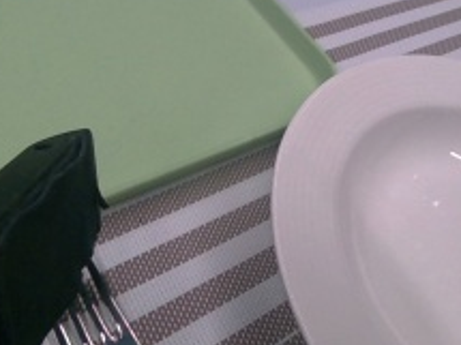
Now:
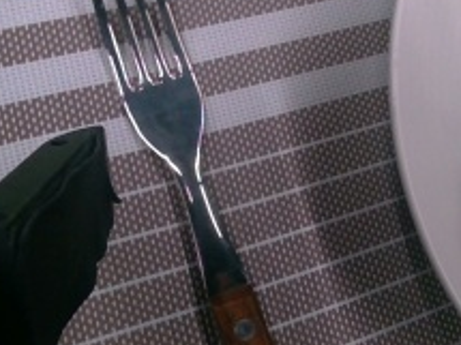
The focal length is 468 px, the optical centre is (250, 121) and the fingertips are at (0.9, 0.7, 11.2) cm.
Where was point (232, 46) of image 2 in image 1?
[160, 297]
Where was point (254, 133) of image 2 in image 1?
out of view
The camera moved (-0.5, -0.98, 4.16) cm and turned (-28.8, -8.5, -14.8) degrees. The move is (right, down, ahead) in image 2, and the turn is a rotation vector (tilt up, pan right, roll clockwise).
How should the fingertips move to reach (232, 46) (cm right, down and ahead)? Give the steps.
Same point in image 1: (160, 297)
Lens distortion: small
Without the rotation = (160, 297) rotated by (28.8, 8.5, 14.8) degrees = (224, 37)
Parallax in y = 37 − 46 = -9 px, too small to triangulate
Depth ≈ 15.2 cm
Right of the camera = (x − centre x) × depth / focal length = (232 − 250) × 15.2 / 468 = -0.6 cm
Down from the camera = (y − centre y) × depth / focal length = (46 − 121) × 15.2 / 468 = -2.4 cm
Offset = (right, down, depth) − fingertips = (-0.6, -2.4, 15.2) − (0.9, 0.7, 11.2) = (-1.5, -3.1, 4.0) cm
Would closing now pinch that exact spot? no
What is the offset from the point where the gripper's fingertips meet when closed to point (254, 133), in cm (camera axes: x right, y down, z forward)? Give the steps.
Same point in image 1: out of view, so can't triangulate
Depth ≈ 14.9 cm
Right of the camera = (x − centre x) × depth / focal length = (254 − 250) × 14.9 / 468 = 0.1 cm
Down from the camera = (y − centre y) × depth / focal length = (133 − 121) × 14.9 / 468 = 0.4 cm
Offset = (right, down, depth) − fingertips = (0.1, 0.4, 14.9) − (0.9, 0.7, 11.2) = (-0.8, -0.3, 3.7) cm
Would closing now pinch that exact spot? no
